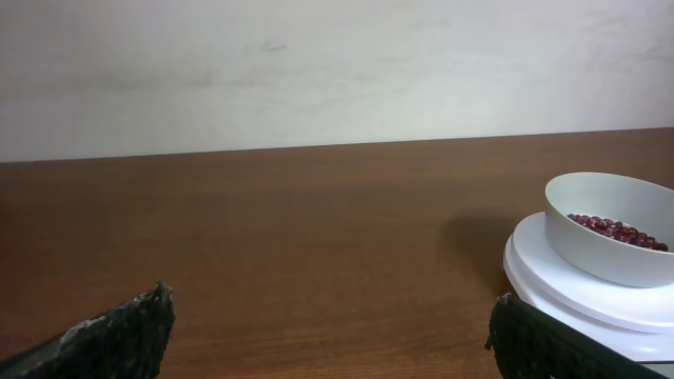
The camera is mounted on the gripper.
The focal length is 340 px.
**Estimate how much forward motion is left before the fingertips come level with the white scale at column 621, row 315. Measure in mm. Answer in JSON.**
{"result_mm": 113}

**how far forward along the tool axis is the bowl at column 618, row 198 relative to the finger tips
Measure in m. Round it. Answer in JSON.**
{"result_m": 0.22}

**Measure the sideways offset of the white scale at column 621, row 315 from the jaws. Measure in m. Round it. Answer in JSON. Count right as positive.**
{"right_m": 0.21}

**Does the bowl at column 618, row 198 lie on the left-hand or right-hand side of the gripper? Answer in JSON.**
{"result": "right"}

